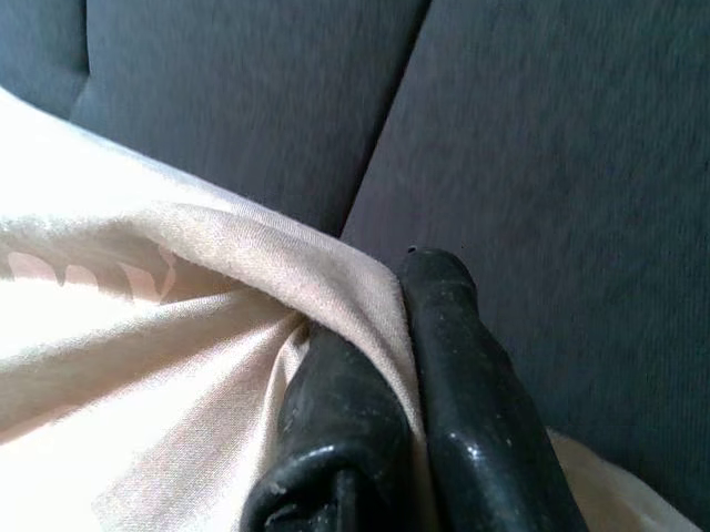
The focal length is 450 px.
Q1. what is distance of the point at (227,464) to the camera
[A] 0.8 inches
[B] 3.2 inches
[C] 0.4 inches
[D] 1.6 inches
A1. B

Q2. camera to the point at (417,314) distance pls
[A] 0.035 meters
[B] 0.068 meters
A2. B

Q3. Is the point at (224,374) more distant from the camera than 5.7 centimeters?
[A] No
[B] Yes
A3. B

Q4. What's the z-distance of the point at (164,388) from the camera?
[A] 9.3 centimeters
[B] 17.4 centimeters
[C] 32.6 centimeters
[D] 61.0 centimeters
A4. A

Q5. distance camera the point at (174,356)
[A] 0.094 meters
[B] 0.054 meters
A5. A

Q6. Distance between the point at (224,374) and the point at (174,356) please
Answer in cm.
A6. 1.5 centimeters

